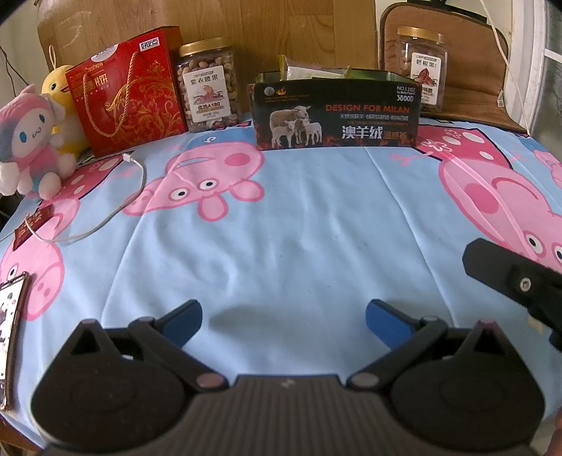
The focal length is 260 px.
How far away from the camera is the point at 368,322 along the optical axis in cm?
13.5

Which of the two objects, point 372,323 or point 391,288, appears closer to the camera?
point 372,323

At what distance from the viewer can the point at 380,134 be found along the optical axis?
0.895 feet

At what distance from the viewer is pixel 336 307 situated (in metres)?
0.15

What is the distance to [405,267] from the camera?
0.16m

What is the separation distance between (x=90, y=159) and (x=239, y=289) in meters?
0.45

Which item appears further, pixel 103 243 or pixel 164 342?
pixel 103 243

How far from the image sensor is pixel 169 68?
303mm

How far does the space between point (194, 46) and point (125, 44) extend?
4.55 inches

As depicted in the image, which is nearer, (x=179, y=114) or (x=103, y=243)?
(x=103, y=243)

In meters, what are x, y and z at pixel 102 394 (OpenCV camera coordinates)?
(-0.043, 0.036, 0.042)

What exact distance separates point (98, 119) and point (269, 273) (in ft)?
1.38

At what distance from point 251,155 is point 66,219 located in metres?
0.25

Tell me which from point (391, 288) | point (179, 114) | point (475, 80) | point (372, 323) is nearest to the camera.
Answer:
point (372, 323)

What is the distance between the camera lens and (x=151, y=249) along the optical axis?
19.0 centimetres

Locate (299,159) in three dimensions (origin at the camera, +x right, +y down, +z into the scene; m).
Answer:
(0.013, -0.086, 0.268)

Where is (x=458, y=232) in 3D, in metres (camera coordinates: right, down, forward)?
(0.139, -0.008, 0.180)

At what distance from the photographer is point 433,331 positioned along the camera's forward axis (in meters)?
0.08

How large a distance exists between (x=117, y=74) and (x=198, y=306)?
1.313ft

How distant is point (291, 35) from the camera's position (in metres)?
0.38

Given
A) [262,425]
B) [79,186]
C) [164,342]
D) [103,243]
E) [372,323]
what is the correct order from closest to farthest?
1. [262,425]
2. [164,342]
3. [372,323]
4. [103,243]
5. [79,186]

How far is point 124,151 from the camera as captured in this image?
14.49 inches

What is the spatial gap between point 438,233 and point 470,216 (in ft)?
0.15
